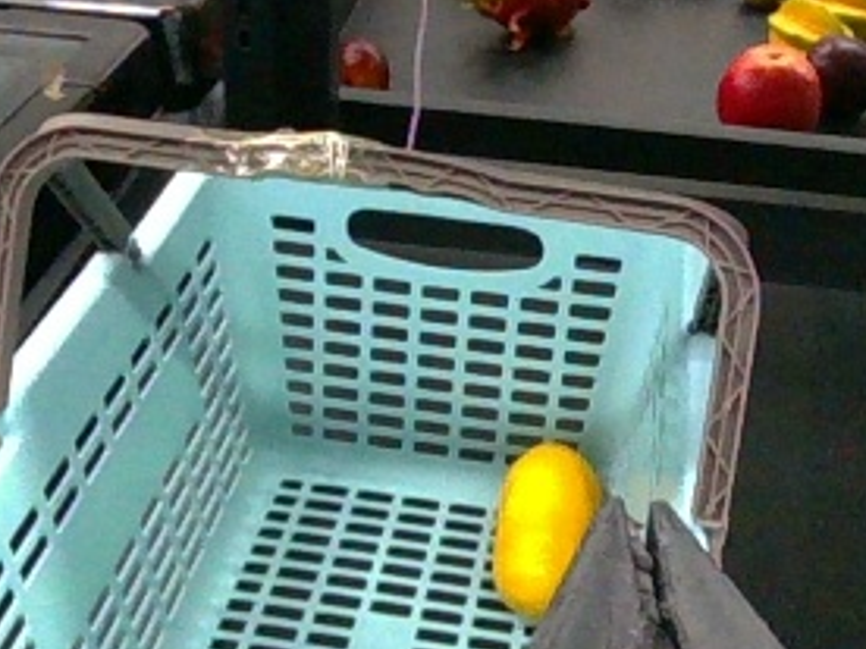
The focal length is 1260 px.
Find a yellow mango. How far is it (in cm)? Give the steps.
Position in the image: (544, 518)
Edge pixels: (502, 599), (574, 446)
Size in the image = sqrt((574 - 502)**2 + (599 - 446)**2) = 169 px
Actual size ~ 9.6 cm
Distance from the camera = focal length * actual size / size in the image = 1260 * 9.6 / 169 = 71.6 cm
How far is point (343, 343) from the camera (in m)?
0.73
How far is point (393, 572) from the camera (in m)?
0.70
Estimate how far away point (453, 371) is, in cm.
73.0
